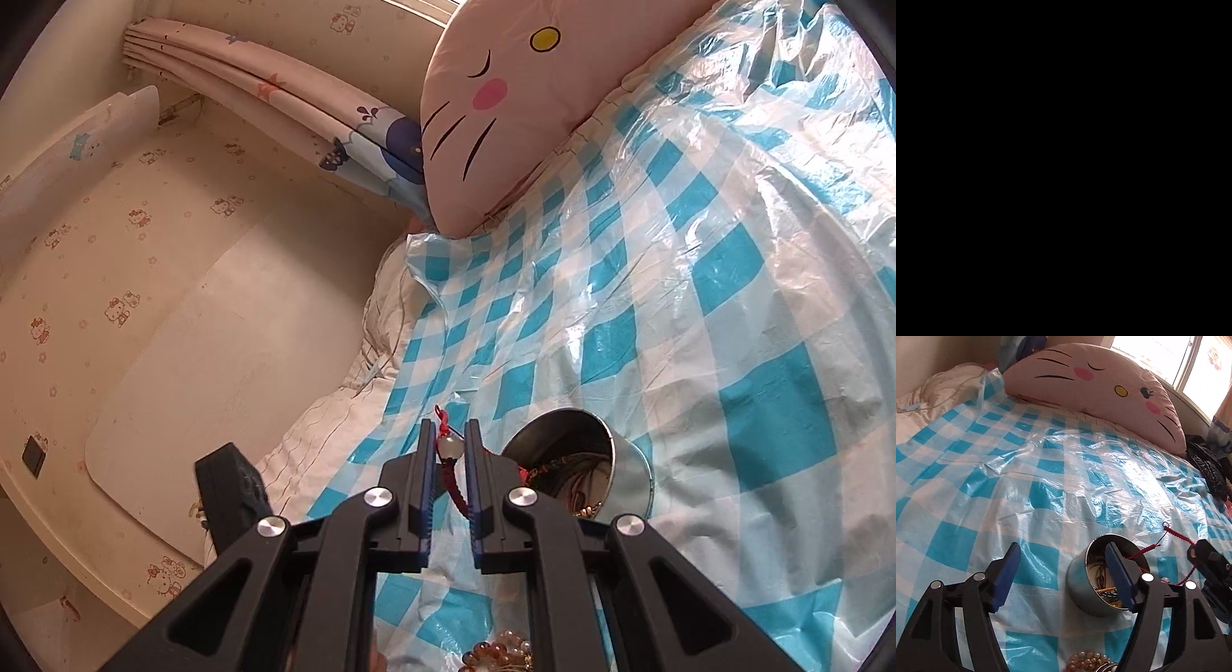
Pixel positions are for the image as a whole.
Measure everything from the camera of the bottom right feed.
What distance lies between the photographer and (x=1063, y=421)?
0.602m

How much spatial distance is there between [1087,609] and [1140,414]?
2.736ft

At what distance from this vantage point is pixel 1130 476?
419mm

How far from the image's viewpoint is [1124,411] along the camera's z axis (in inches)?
25.64

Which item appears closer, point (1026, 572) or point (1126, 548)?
point (1026, 572)

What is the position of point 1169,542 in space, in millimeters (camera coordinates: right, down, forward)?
(202, 74, 251)

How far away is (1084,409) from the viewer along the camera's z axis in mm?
683

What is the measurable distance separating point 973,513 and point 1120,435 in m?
0.665

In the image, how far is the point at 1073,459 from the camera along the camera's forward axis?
1.266ft

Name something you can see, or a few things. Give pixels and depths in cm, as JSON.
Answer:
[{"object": "pink cat-face cushion", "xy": [1096, 387], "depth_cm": 59.8}, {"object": "round metal tin", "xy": [1089, 589], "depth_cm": 13.9}, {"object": "blue-and-white checked plastic sheet", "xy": [1021, 480], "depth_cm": 25.7}]

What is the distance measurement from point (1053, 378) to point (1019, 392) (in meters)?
0.168

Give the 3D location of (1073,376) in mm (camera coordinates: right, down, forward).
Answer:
(46, -584, 565)

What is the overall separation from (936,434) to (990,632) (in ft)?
1.280

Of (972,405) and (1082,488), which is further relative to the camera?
(972,405)

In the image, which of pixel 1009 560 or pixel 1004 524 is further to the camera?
pixel 1004 524

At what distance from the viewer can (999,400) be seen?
1.646ft

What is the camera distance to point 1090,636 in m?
0.134

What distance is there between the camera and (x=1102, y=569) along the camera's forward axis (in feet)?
0.663
